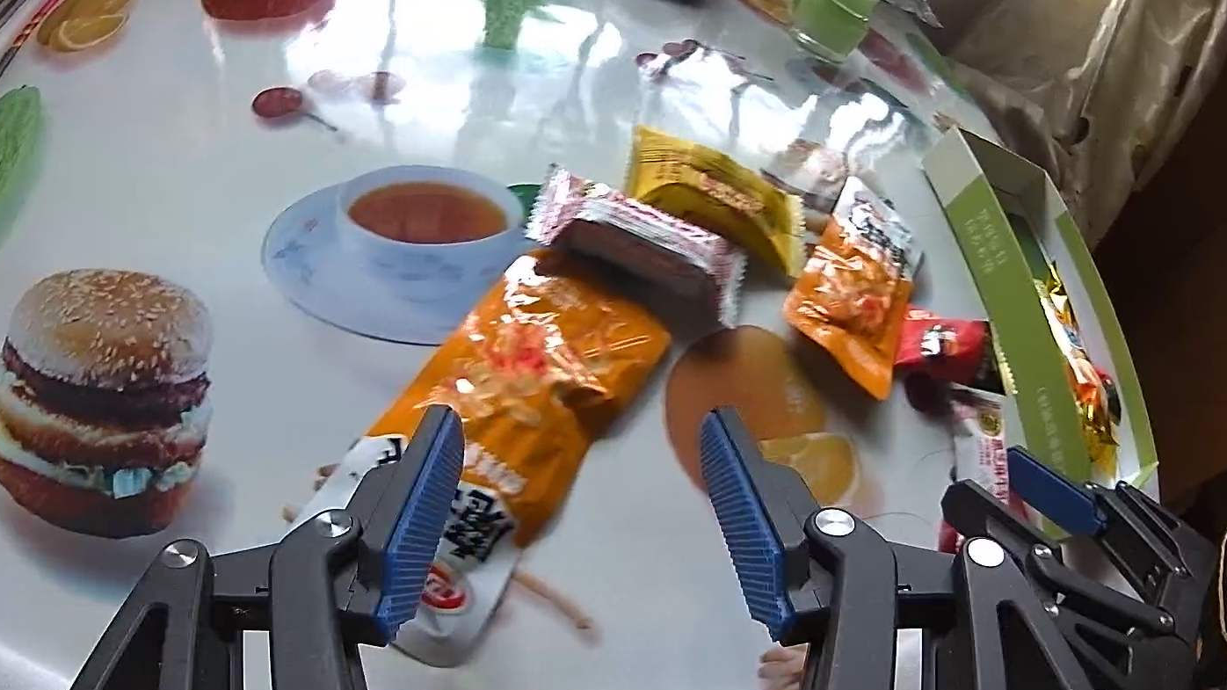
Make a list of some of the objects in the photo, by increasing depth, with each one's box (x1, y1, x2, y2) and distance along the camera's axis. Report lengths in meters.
orange snack packet: [367, 251, 670, 563], 0.148 m
red snack packet: [526, 167, 746, 327], 0.168 m
red snack packet: [894, 307, 1005, 394], 0.179 m
yellow snack packet: [624, 126, 804, 278], 0.183 m
orange snack packet: [783, 177, 921, 400], 0.194 m

